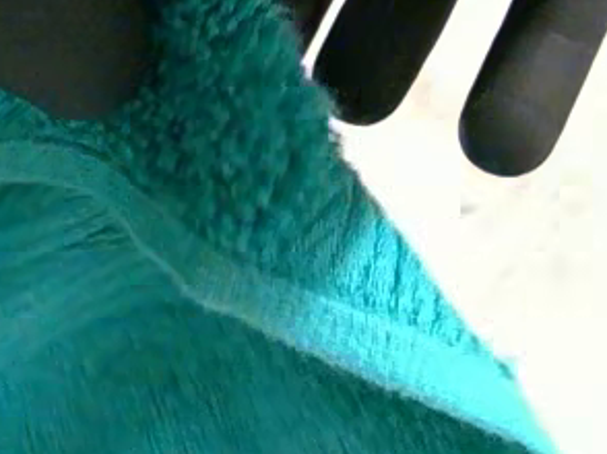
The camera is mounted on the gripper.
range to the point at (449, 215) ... 0.61 metres
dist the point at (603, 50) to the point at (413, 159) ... 0.15 metres
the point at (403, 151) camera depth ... 0.60 metres
